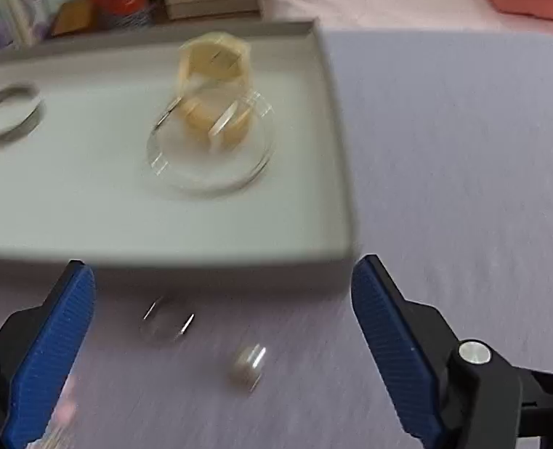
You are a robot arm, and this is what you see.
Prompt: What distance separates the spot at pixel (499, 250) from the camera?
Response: approximately 22.1 centimetres

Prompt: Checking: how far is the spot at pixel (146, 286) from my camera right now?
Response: approximately 20.1 centimetres

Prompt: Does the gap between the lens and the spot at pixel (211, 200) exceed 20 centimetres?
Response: yes

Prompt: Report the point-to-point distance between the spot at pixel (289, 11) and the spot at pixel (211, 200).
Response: approximately 90.4 centimetres

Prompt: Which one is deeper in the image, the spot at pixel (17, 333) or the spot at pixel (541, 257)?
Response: the spot at pixel (541, 257)

